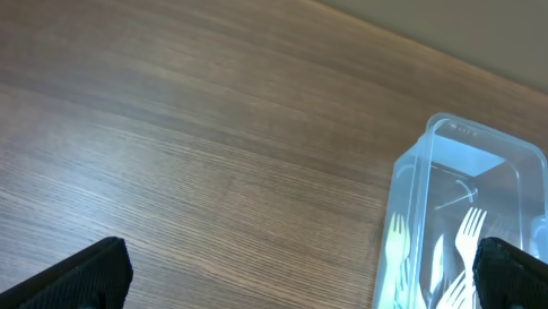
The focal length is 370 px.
How far across, left or right, is the white fork @ (469,231) from the jaws? A rough figure will do. Reply in plain English.
Looks like 19 cm right.
Tell me how much farther the gripper must advance to line up with the white fork @ (469,231). A rough figure will do. Reply in plain English.
Around 26 cm to go.
